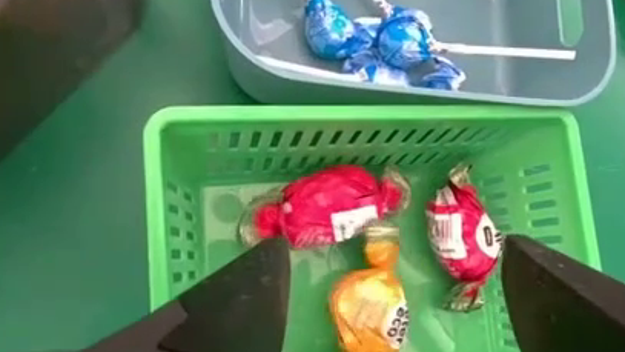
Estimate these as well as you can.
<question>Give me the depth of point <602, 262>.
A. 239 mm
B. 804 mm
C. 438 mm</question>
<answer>A</answer>
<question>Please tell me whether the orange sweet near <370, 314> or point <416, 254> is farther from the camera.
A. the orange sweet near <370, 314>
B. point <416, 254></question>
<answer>B</answer>
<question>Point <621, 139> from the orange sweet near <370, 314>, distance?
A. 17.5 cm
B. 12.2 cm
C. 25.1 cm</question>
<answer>A</answer>
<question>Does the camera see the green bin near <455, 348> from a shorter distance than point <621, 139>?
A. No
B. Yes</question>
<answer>B</answer>
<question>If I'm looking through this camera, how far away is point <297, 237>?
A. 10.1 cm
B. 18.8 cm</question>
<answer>B</answer>
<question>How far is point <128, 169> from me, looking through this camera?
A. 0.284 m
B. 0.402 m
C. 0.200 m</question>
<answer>C</answer>
